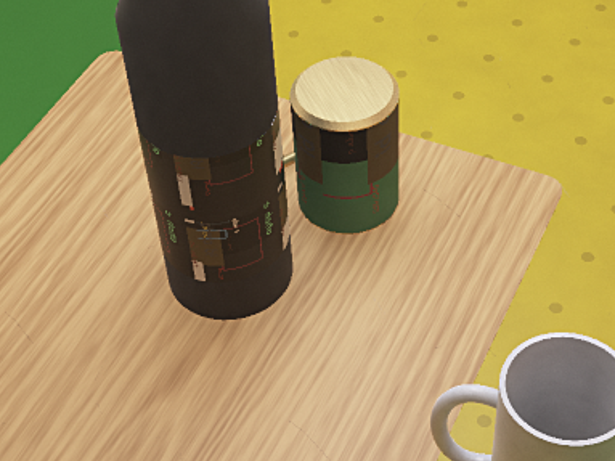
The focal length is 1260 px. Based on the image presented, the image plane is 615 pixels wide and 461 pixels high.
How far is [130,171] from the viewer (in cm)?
95.8

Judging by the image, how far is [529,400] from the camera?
0.733m

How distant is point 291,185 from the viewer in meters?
0.939

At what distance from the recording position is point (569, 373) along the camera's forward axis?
71.6 cm

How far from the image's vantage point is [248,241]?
804 millimetres

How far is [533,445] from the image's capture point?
658 millimetres

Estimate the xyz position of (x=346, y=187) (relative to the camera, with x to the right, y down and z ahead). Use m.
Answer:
(0.026, -0.030, 0.862)

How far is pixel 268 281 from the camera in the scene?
2.772ft

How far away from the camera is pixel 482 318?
2.778 feet

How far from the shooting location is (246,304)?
2.782 feet
